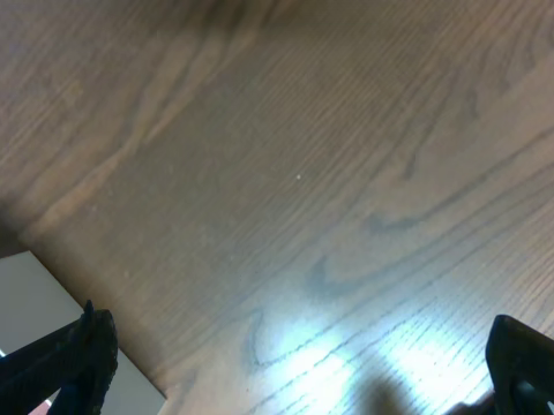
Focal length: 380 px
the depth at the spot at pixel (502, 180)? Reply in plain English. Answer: It's roughly 313 mm from the lens.
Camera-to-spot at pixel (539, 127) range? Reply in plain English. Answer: Estimated at 306 mm.
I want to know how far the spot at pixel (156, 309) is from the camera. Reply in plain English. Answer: Roughly 354 mm from the viewpoint.
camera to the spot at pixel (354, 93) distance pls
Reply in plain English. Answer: Approximately 318 mm.
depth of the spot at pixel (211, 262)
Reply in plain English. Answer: The camera is 344 mm from the spot at pixel (211, 262).
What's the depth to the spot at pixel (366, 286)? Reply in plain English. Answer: 333 mm, roughly.
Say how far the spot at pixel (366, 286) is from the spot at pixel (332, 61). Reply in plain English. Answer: About 200 mm apart.
